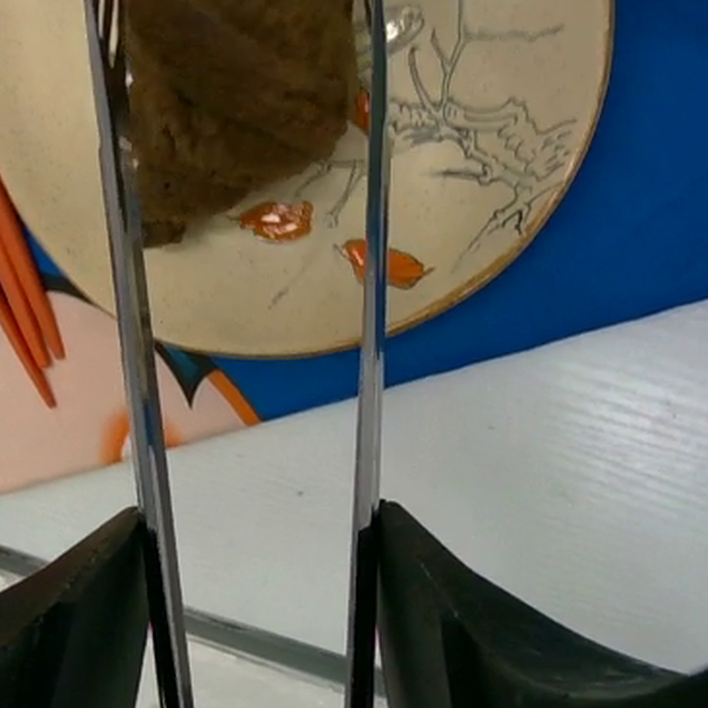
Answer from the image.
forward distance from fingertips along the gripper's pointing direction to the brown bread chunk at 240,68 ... 13 cm
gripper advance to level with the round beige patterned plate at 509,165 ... 12 cm
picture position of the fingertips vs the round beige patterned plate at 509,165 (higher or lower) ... lower
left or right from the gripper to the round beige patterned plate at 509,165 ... right
